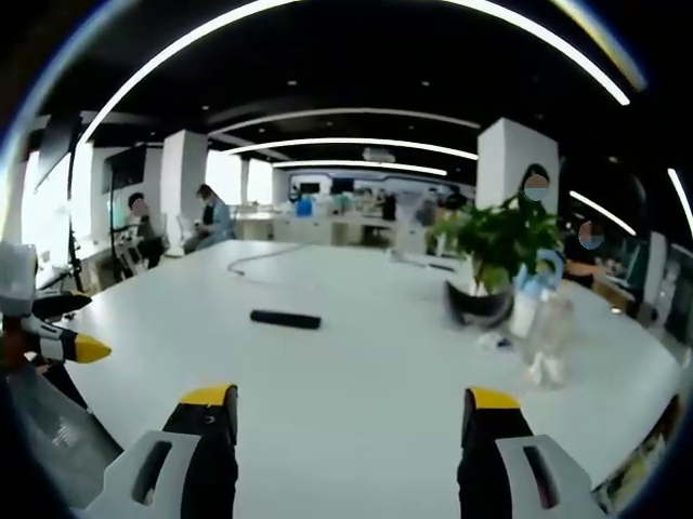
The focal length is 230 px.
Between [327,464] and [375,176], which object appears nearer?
[327,464]

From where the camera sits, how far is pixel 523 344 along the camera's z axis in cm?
36.9

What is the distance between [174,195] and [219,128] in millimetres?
1661

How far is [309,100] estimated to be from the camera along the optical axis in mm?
2817

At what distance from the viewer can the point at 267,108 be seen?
2.976m

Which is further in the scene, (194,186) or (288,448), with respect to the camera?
(194,186)

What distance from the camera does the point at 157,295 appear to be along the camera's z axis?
1.594 ft

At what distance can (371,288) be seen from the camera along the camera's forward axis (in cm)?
65.5

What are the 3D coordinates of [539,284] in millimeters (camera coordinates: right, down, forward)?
(393, 11, 351)

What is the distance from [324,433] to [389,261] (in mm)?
812

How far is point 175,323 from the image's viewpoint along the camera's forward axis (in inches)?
14.97

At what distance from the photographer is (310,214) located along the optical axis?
3.665 m

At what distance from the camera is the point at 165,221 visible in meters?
2.599

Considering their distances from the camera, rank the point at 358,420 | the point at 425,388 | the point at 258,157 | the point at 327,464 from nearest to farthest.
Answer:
the point at 327,464 → the point at 358,420 → the point at 425,388 → the point at 258,157

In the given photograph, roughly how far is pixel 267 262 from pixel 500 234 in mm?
775

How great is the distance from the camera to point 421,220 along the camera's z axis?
332.8 centimetres

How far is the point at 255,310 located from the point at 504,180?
3209 mm

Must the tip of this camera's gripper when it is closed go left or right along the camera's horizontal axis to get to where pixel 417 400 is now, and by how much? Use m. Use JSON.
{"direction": "right", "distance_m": 0.081}

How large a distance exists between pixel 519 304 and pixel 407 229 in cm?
249.6

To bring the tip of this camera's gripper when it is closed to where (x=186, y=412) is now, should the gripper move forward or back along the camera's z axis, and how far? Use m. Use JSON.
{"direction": "back", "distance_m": 0.063}

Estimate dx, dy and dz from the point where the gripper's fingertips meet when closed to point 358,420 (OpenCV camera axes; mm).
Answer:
(1, 113, 110)

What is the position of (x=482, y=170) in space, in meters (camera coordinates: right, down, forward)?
(2.183, -1.794, 2.970)

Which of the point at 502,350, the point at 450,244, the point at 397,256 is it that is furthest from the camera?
the point at 397,256

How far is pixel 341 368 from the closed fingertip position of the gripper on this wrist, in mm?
219

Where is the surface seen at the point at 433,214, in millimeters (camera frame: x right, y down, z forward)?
(1310, -1007, 3268)

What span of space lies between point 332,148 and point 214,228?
4.400 meters

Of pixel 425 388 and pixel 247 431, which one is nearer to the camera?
pixel 247 431
